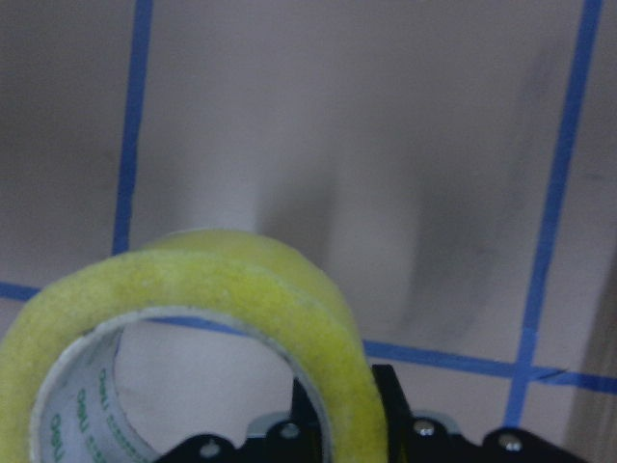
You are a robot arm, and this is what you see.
depth of point (273,285):
12.1 centimetres
lens-to-point (513,114) distance:
24.7 centimetres
range to point (98,24):
25.1 centimetres
depth reading for point (166,325):
27.0 centimetres
